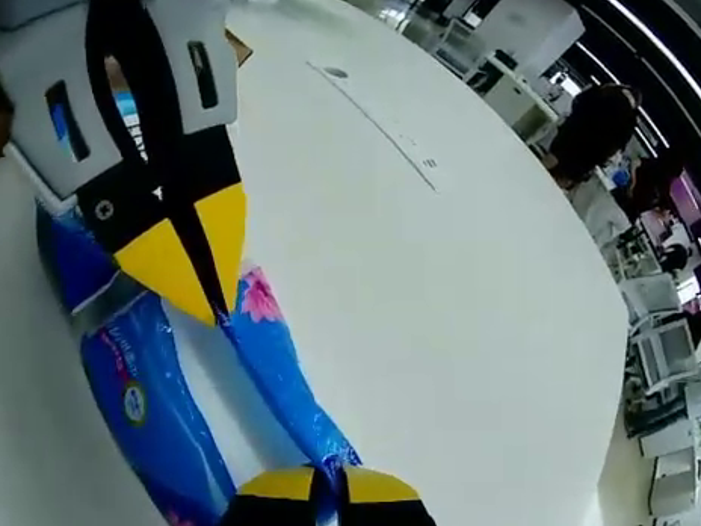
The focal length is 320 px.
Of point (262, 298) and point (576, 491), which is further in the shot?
point (576, 491)

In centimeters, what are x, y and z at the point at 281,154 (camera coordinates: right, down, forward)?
(-6.0, -9.9, 27.4)

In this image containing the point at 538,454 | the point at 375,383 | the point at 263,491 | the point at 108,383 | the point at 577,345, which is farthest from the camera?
the point at 577,345

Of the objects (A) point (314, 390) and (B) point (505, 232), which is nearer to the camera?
(A) point (314, 390)

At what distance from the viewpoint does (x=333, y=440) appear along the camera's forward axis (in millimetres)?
117

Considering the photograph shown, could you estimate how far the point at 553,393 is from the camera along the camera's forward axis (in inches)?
11.17

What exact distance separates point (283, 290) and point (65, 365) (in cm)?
14.5

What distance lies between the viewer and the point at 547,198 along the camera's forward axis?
0.605 meters

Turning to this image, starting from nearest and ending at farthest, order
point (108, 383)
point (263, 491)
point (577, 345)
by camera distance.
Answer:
1. point (263, 491)
2. point (108, 383)
3. point (577, 345)

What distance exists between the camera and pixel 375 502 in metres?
0.068

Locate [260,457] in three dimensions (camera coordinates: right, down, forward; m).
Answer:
(-0.047, 0.101, 0.141)

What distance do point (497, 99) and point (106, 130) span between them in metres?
3.246

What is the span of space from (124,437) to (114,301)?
0.090 meters

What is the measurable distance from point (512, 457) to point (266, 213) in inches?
11.36

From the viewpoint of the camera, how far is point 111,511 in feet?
0.288

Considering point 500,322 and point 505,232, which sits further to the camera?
point 505,232

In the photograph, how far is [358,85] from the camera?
44.0cm

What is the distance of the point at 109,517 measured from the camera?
3.36 inches

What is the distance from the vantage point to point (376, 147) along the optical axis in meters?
0.350

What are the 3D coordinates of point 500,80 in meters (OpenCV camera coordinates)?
(1.408, -1.767, 2.417)

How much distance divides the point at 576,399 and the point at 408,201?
1.052 feet

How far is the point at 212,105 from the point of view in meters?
0.090

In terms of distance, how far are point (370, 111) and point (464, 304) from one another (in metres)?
0.283
